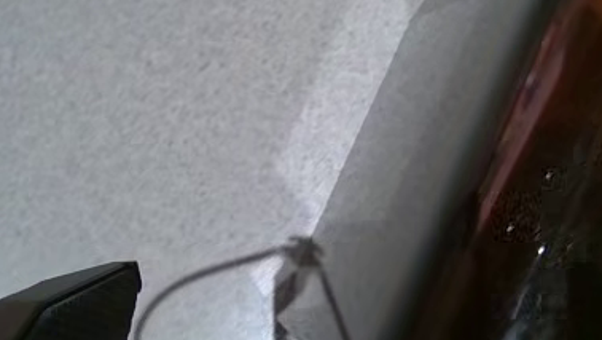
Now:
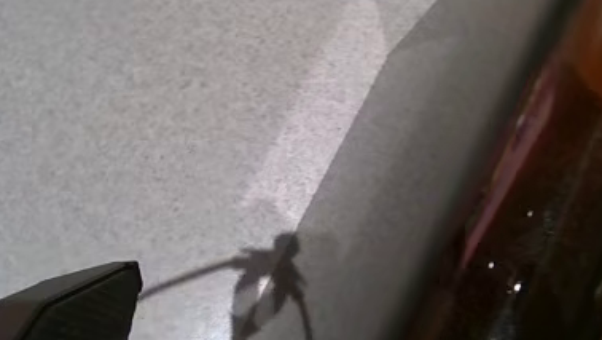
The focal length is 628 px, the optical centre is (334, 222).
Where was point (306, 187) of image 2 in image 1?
[333, 163]
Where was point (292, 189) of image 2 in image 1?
[319, 165]
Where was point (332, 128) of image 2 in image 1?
[356, 100]
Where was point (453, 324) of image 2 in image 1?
[474, 289]
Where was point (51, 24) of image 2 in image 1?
[67, 16]
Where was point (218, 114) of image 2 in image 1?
[239, 94]
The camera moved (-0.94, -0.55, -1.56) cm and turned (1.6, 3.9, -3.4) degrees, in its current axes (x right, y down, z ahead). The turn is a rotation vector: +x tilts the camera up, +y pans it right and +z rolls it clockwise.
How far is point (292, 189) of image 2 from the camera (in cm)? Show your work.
In image 1: (319, 165)
Lens distortion: small
Corrected for the turn = (319, 165) rotated by (-1.6, -3.9, 3.4) degrees = (279, 180)
Parallax in x = 279 − 292 = -13 px
Pixels from centre = 279 − 334 = -55 px
Depth = (focal length × move right − pixels from centre × move ahead) / parallax = (628 × (-0.94) − (-55) × (-1.56)) / (-13) = (-590.32 − 85.8) / (-13) = -676.12 / (-13) = 52.0 cm
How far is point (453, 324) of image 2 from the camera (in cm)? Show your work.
In image 1: (474, 289)
Lens distortion: small
Corrected for the turn = (474, 289) rotated by (-1.6, -3.9, 3.4) degrees = (425, 313)
Parallax in x = 425 − 453 = -28 px
Pixels from centre = 425 − 334 = 91 px
Depth = (focal length × move right − pixels from centre × move ahead) / parallax = (628 × (-0.94) − 91 × (-1.56)) / (-28) = (-590.32 − (-141.96)) / (-28) = -448.36 / (-28) = 16.0 cm
